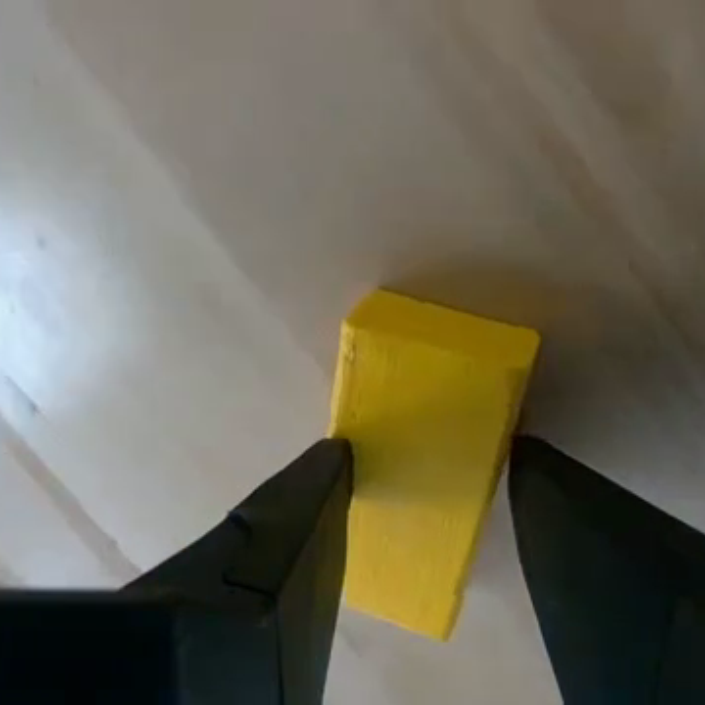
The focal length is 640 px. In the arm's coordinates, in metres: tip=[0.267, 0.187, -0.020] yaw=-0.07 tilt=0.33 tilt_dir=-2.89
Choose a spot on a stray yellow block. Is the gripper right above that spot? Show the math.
Stray yellow block: pixel (429, 457)
Spot straight below the gripper: (441, 469)
Error right in the image ~ 0.000 m
Error up in the image ~ 0.006 m
Image right, in the arm's axes = (cos(yaw), sin(yaw)) = (cos(-0.07), sin(-0.07)) = (0.998, -0.070)
Image up, in the arm's axes = (-sin(yaw), cos(yaw)) = (0.070, 0.998)
Move = error right * image right + error up * image up = 0.000 * (0.998, -0.070) + 0.006 * (0.070, 0.998) = (0.000, 0.006) m
Goal = tip + move = (0.267, 0.187) + (0.000, 0.006) = (0.267, 0.193) m
Length of the move = sqrt(0.000**2 + 0.006**2) = 0.006 m
Lined up (within 0.02 m)? 0.006 < 0.02, so yes
